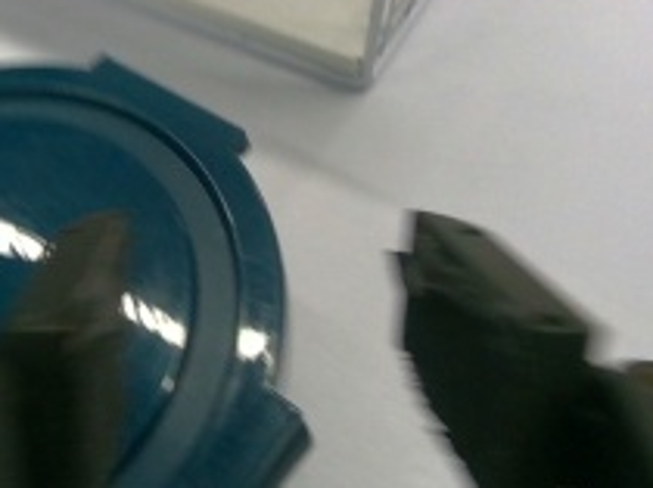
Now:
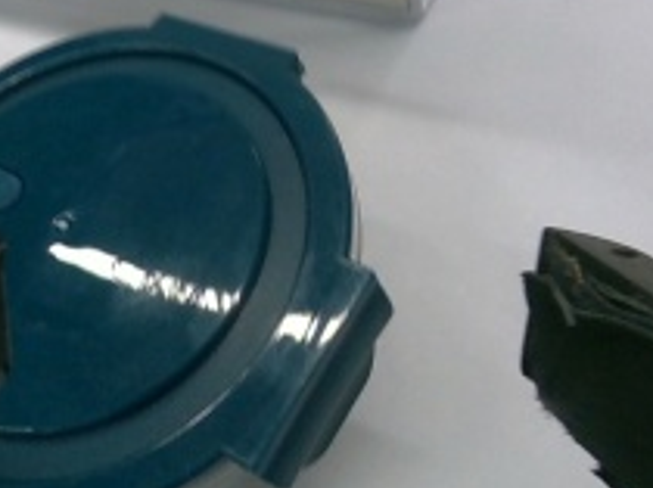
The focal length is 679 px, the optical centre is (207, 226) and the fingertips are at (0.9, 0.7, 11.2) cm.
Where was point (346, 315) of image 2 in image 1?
[264, 456]
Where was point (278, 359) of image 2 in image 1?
out of view
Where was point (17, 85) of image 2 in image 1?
out of view
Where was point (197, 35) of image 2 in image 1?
[139, 90]
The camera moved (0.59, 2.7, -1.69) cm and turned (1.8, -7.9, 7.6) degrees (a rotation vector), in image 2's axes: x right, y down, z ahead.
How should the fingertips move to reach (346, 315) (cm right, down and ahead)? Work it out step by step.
In image 1: (264, 456)
Lens distortion: small
Corrected for the turn = (264, 456) rotated by (-1.8, 7.9, -7.6) degrees = (394, 470)
Disparity in y = 470 - 315 = 155 px
Pixels from centre = 470 - 226 = 244 px
Depth = (focal length · move down - pixels from centre · move ahead) / disparity = (679 · 2.7 - 244 · (-1.69)) / 155 = (1833.3 - (-412.36)) / 155 = 2245.66 / 155 = 14.5 cm
Right of the camera = (x - centre x) · depth / focal length = (346 - 207) · 14.5 / 679 = 3.0 cm
Down from the camera = (y - centre y) · depth / focal length = (315 - 226) · 14.5 / 679 = 1.9 cm
Offset = (right, down, depth) - fingertips = (3.0, 1.9, 14.5) - (0.9, 0.7, 11.2) = (2.1, 1.2, 3.3) cm
Between the fingers? no
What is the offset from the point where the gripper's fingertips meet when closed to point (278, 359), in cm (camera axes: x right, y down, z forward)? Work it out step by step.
In image 1: out of view, so can't triangulate
Estimated depth ≈ 14.3 cm
Right of the camera = (x - centre x) · depth / focal length = (278 - 207) · 14.3 / 679 = 1.5 cm
Down from the camera = (y - centre y) · depth / focal length = (359 - 226) · 14.3 / 679 = 2.8 cm
Offset = (right, down, depth) - fingertips = (1.5, 2.8, 14.3) - (0.9, 0.7, 11.2) = (0.6, 2.1, 3.1) cm
Between the fingers? no
